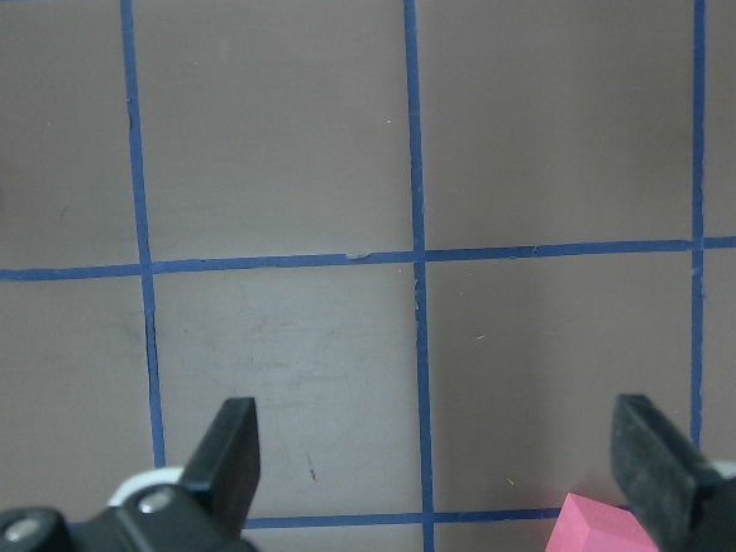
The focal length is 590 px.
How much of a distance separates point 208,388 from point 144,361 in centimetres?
6.0

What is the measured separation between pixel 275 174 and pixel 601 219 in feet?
0.915

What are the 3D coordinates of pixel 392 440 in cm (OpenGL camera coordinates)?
(2.2, -14.5, -52.4)

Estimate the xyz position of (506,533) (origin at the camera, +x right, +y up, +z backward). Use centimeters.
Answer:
(12.4, -23.1, -52.9)

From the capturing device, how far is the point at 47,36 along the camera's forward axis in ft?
1.637

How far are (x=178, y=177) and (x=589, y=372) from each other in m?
0.391

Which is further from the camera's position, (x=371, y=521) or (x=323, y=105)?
(x=371, y=521)

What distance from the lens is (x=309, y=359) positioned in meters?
0.520

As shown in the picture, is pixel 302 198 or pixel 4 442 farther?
pixel 4 442

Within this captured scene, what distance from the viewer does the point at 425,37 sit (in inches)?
19.03

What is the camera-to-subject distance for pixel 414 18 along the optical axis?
482mm

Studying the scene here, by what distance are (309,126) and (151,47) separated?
0.481 feet

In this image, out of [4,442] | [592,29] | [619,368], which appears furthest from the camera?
[4,442]

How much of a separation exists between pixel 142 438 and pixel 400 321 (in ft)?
0.827

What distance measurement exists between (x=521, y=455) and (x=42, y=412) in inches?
16.76

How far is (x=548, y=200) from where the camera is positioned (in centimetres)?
49.3

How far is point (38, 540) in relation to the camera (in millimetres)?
93

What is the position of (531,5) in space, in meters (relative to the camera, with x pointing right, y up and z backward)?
(0.134, 0.222, -0.476)

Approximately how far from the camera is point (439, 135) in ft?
1.614

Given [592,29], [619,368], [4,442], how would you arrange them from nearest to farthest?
[592,29] < [619,368] < [4,442]

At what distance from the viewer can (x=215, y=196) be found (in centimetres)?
50.8

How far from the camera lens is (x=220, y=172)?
505mm

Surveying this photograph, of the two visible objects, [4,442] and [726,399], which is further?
[4,442]
